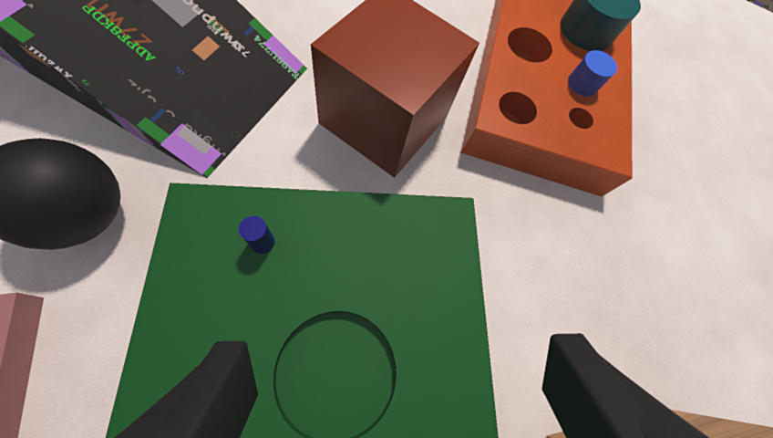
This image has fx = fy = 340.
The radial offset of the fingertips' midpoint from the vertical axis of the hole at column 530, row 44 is 17.4 centimetres.
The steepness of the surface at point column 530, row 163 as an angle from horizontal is 90 degrees.
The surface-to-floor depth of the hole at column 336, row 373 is 0.5 centimetres.
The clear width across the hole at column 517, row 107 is 1.9 centimetres.
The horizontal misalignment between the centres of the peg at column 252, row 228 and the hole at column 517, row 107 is 13.2 centimetres.
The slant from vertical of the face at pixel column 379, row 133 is 0 degrees.
